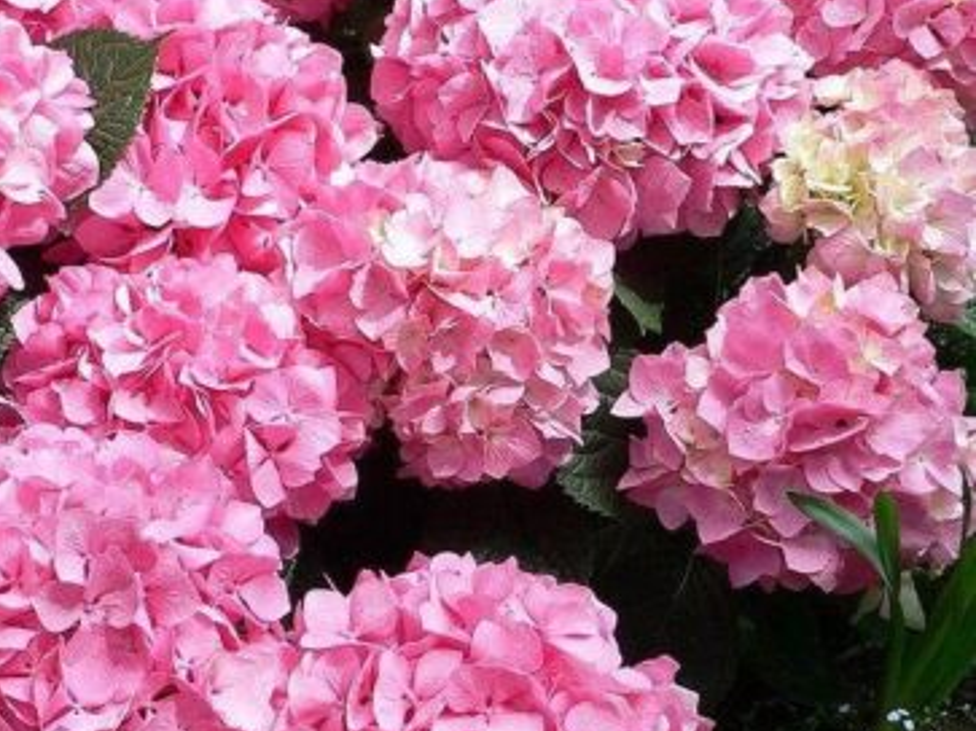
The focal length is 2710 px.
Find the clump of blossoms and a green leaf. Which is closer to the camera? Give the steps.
Clump of blossoms: at (57, 651), depth ≈ 96.2 cm
Green leaf: at (114, 87), depth ≈ 115.5 cm
Compare the depths: 96.2 < 115.5
Closer: clump of blossoms
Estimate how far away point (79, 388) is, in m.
1.079
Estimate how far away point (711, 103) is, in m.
1.163
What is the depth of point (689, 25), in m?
1.162
